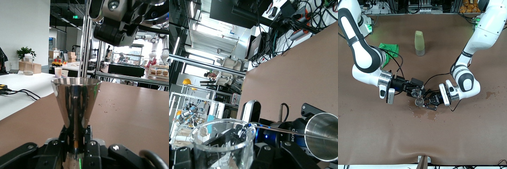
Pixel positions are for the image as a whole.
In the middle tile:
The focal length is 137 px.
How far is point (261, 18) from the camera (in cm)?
75.8
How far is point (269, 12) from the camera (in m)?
1.102
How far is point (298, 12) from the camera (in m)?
0.634
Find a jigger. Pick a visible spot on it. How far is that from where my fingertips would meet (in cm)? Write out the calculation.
Where the fingertips would meet: pixel (229, 134), depth: about 16.4 cm
Jigger: pixel (326, 135), depth: about 16.5 cm
Forward = object depth - fingertip depth = 16.5 - 16.4 = 0.1 cm
Right of the fingertips: about 11.8 cm
Down from the fingertips: about 0.2 cm
Straight-line distance = sqrt(forward^2 + right^2 + down^2) = sqrt(0.1^2 + 11.8^2 + 0.2^2) = 11.8 cm
